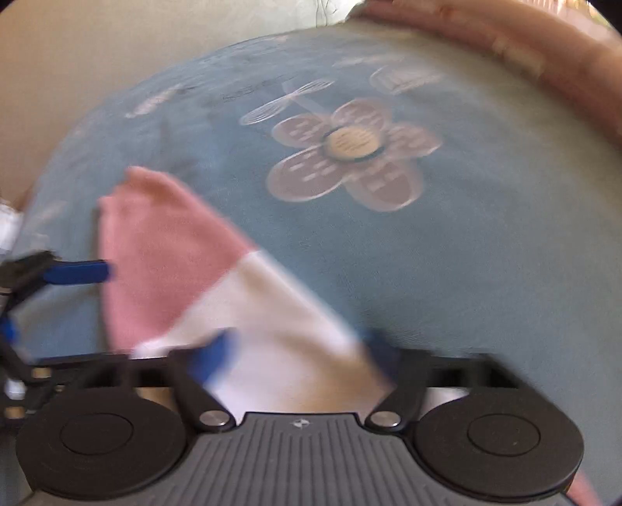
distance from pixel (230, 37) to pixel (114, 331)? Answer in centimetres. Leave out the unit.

142.9

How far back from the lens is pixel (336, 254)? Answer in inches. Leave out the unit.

7.7

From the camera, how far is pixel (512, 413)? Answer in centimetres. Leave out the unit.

5.0

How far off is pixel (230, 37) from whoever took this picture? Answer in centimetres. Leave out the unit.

102.0

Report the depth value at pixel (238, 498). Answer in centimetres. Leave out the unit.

3.6

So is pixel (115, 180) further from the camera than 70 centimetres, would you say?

No.

